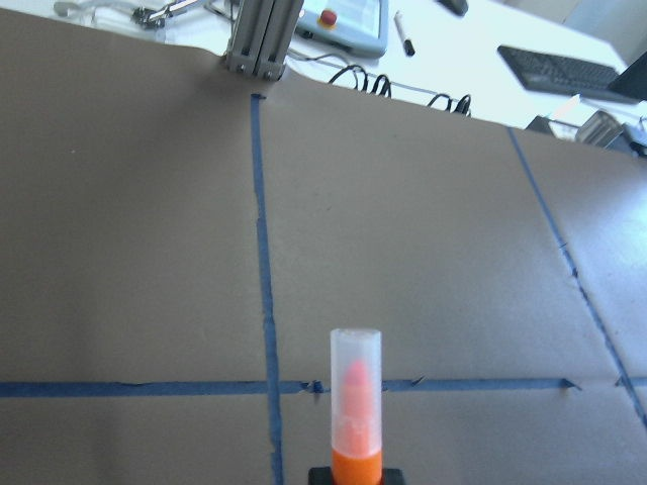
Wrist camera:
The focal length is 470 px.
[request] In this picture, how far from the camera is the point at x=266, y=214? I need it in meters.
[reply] 0.458 meters
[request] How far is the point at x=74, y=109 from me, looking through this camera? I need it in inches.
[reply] 17.6 inches
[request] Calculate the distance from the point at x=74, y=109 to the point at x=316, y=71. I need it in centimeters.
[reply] 44.9 centimeters
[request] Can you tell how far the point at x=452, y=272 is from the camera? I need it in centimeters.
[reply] 50.5 centimeters
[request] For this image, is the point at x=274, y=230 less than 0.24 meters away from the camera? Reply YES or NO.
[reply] NO
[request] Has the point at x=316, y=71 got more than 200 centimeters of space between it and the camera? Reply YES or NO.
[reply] NO
